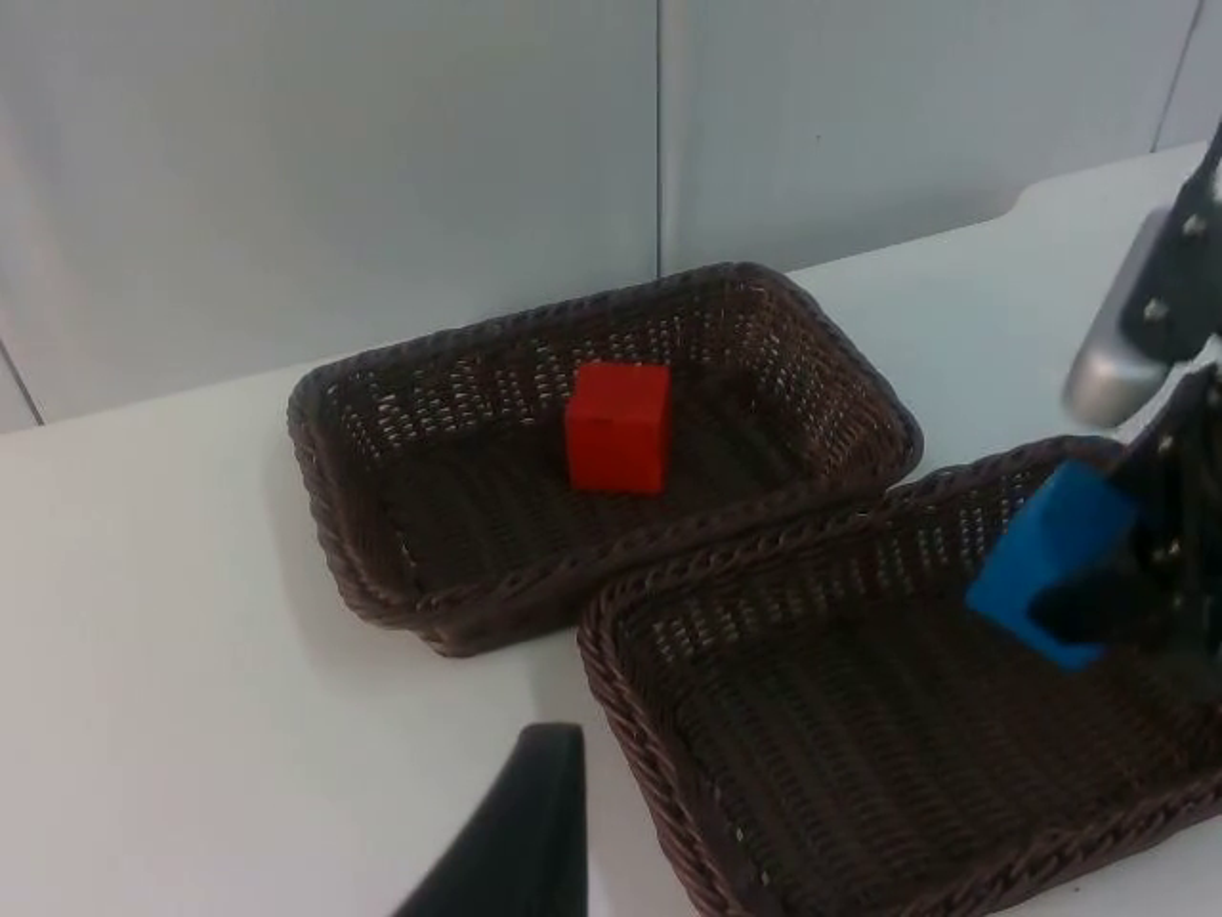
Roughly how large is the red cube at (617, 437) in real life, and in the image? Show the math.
True span ≈ 6.6 cm
Endpoints: (617, 363), (617, 490)
Span in the image = 490 - 363 = 127 px
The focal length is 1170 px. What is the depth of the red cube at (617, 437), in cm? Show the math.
Depth = focal length · true span / span in the image = 1170 · 6.6 / 127 = 60.8 cm
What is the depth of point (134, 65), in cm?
56.6
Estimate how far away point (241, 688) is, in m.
0.556
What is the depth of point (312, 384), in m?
0.602
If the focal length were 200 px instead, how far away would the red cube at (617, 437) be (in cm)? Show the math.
Depth = focal length · true span / span in the image = 200 · 6.6 / 127 = 10.4 cm
